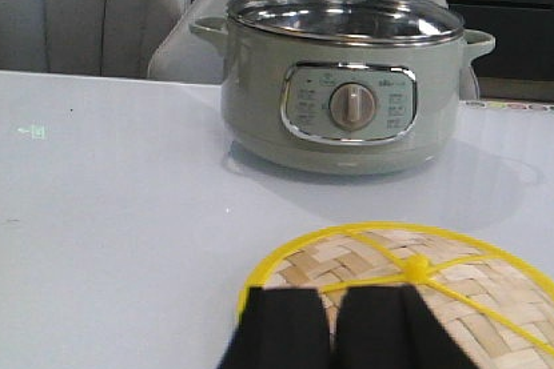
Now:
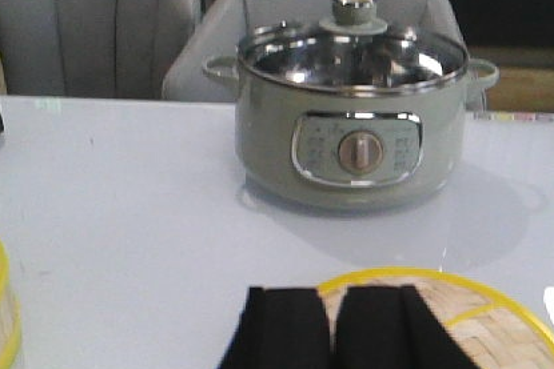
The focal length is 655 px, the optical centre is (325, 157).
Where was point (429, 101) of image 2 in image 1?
[423, 57]
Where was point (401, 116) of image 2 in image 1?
[395, 69]
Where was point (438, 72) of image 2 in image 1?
[433, 33]
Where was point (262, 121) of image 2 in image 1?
[250, 76]
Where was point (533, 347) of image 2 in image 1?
[533, 295]
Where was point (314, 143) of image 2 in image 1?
[304, 95]
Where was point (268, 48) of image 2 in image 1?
[260, 14]
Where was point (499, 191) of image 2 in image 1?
[494, 165]
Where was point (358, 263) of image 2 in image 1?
[349, 221]
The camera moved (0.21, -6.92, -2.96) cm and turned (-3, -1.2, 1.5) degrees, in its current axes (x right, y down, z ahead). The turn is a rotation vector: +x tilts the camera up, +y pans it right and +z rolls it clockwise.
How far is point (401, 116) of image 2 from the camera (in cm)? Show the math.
In image 1: (395, 69)
Lens distortion: small
Corrected for the turn = (395, 69) rotated by (3, 1.2, -1.5) degrees = (407, 32)
Disparity in y = 32 − 116 = -84 px
Pixels from centre = 32 − 157 = -125 px
Depth = (focal length × move down − pixels from centre × move ahead) ÷ disparity = (655 × (-6.92) − (-125) × (-2.96)) ÷ (-84) = (-4532.6 − 370) ÷ (-84) = -4902.6 ÷ (-84) = 58.4 cm
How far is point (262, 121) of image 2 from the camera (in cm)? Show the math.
In image 1: (250, 76)
Lens distortion: small
Corrected for the turn = (250, 76) rotated by (3, 1.2, -1.5) degrees = (261, 43)
Disparity in y = 43 − 121 = -78 px
Pixels from centre = 43 − 157 = -114 px
Depth = (focal length × move down − pixels from centre × move ahead) ÷ disparity = (655 × (-6.92) − (-114) × (-2.96)) ÷ (-78) = (-4532.6 − 337.44) ÷ (-78) = -4870.04 ÷ (-78) = 62.4 cm
